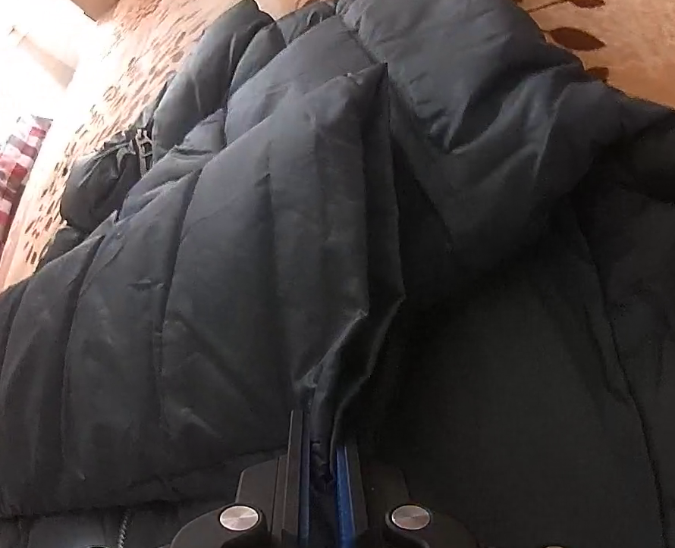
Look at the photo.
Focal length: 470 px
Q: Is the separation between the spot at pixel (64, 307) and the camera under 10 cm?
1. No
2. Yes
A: 1
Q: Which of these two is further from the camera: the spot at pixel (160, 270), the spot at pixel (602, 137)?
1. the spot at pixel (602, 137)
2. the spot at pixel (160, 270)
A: 2
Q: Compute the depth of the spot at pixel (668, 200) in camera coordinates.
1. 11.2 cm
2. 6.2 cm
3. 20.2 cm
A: 1
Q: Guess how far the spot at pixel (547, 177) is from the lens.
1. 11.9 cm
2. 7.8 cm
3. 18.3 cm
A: 1
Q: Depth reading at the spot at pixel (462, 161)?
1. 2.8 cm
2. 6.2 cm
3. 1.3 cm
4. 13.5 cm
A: 4
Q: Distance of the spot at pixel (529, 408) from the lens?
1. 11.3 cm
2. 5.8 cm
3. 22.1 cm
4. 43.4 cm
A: 1
